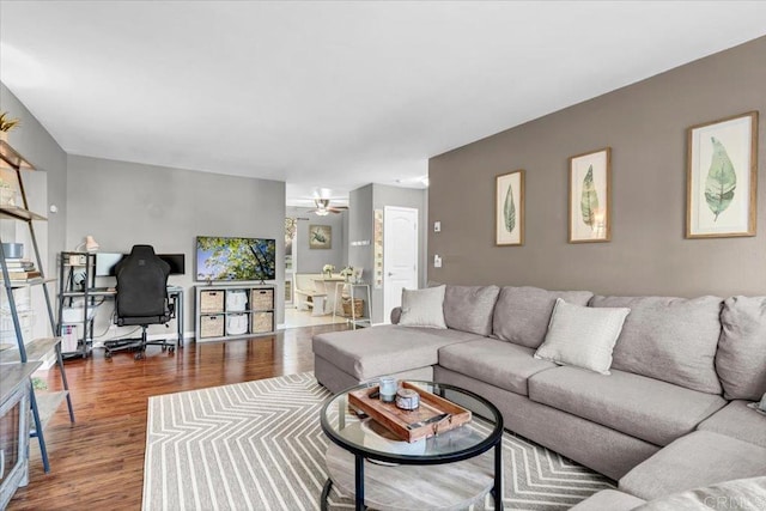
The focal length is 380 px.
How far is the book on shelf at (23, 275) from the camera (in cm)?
226.8
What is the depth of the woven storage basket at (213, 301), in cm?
525.0
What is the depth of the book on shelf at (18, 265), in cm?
235.7
